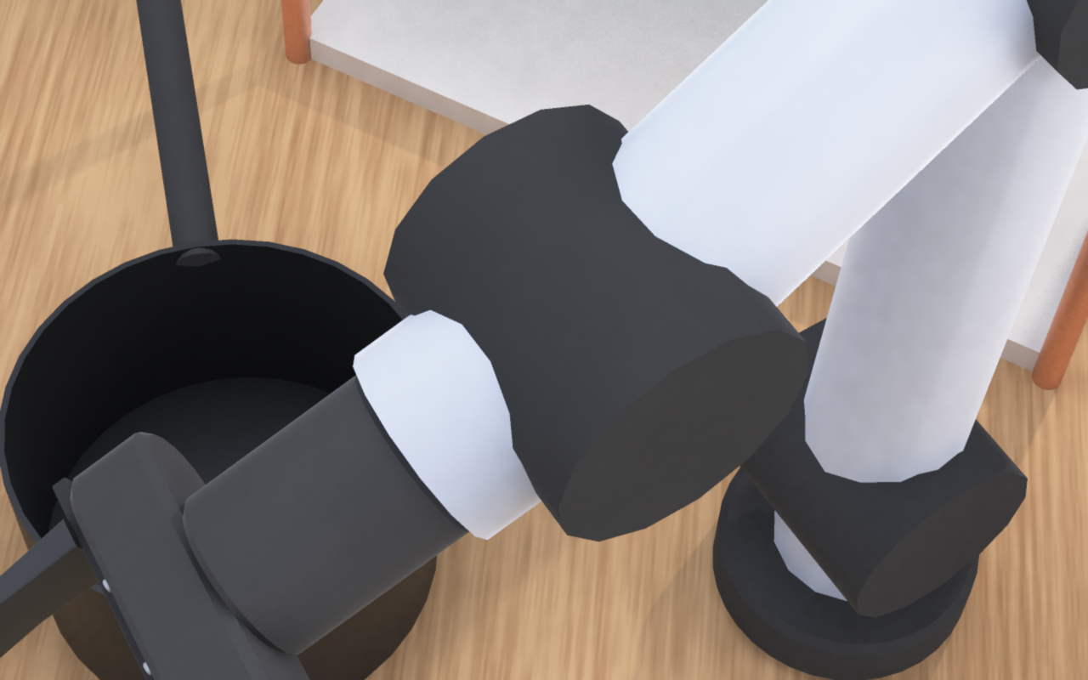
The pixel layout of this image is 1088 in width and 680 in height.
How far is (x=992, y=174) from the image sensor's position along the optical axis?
0.819 meters

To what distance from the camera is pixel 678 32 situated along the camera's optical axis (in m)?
1.299

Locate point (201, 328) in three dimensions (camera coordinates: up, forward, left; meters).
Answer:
(0.006, 1.136, 0.170)

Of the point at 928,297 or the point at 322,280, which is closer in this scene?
the point at 928,297

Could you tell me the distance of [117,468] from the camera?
2.500ft

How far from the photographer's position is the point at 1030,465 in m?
1.168

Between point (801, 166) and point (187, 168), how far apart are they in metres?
0.466

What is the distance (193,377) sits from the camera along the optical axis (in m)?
1.167

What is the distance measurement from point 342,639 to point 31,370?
7.49 inches

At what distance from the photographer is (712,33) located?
1300mm

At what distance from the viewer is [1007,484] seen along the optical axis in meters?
1.010

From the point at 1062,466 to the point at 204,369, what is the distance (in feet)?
1.442

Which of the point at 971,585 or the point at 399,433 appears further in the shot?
the point at 971,585

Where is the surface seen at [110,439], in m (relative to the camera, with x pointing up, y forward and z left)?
(-0.050, 1.152, 0.218)

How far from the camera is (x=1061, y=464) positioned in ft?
3.835

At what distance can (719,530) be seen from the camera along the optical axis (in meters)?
1.104

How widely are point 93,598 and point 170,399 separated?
0.635ft

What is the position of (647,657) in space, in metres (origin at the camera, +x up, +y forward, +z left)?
(-0.152, 1.100, -0.050)

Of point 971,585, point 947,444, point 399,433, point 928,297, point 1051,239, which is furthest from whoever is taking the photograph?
point 1051,239

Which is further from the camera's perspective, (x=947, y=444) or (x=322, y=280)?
(x=322, y=280)

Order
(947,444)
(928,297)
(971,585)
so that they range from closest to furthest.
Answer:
(928,297)
(947,444)
(971,585)

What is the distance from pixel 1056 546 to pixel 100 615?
471 mm

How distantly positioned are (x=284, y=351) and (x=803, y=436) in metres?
0.285
